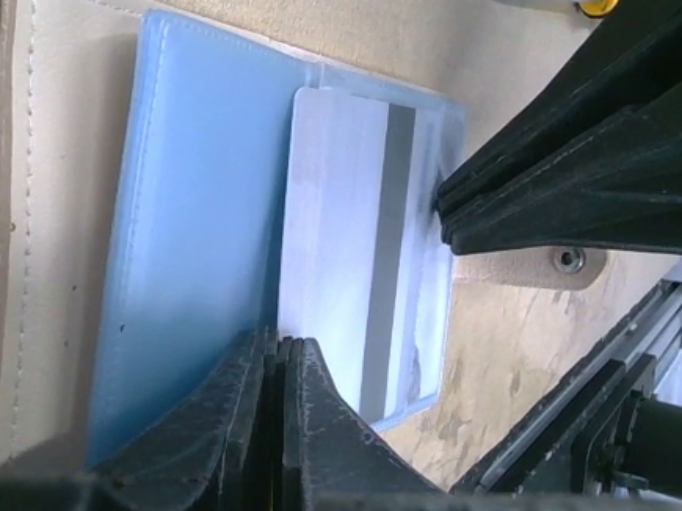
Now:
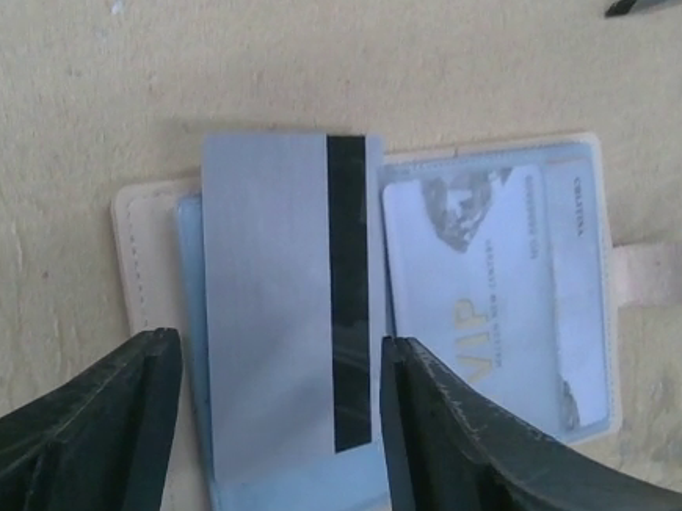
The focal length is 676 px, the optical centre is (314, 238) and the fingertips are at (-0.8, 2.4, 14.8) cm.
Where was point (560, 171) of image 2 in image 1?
[450, 128]
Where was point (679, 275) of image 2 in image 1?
[507, 257]
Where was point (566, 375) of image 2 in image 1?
[418, 342]
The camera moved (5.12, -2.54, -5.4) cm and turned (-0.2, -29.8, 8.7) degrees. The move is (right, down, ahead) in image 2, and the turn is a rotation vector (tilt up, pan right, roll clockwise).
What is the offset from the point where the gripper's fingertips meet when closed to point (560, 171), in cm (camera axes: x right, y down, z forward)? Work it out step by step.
Same point in image 1: (450, 128)
Lens distortion: small
With the camera's turn undone = (450, 128) rotated by (0.2, 29.8, -8.7) degrees = (876, 36)
Shift in x = 876 − 560 = 316 px
Pixels from centre = 876 − 314 = 562 px
Depth = (focal length × move right − pixels from centre × move ahead) / shift = (676 × 5.12 − 562 × (-5.4)) / 316 = (3461.12 − (-3034.8)) / 316 = 6495.92 / 316 = 20.6 cm
Right of the camera = (x − centre x) × depth / focal length = (560 − 314) × 20.6 / 676 = 7.5 cm
Down from the camera = (y − centre y) × depth / focal length = (171 − 238) × 20.6 / 676 = -2.0 cm
From the fingertips = (right, down, depth) − fingertips = (7.5, -2.0, 20.6) − (-0.8, 2.4, 14.8) = (8.3, -4.4, 5.8) cm
Between the fingers? no
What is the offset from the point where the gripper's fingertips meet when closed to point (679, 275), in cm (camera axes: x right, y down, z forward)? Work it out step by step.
Same point in image 1: (507, 257)
Lens distortion: small
With the camera's turn undone = (507, 257) rotated by (0.2, 29.8, -8.7) degrees = (1007, 187)
Shift in x = 1007 − 679 = 328 px
Pixels from centre = 1007 − 314 = 693 px
Depth = (focal length × move right − pixels from centre × move ahead) / shift = (676 × 5.12 − 693 × (-5.4)) / 328 = (3461.12 − (-3742.2)) / 328 = 7203.32 / 328 = 22.0 cm
Right of the camera = (x − centre x) × depth / focal length = (679 − 314) × 22.0 / 676 = 11.9 cm
Down from the camera = (y − centre y) × depth / focal length = (275 − 238) × 22.0 / 676 = 1.2 cm
From the fingertips = (right, down, depth) − fingertips = (11.9, 1.2, 22.0) − (-0.8, 2.4, 14.8) = (12.7, -1.2, 7.2) cm
Between the fingers? no
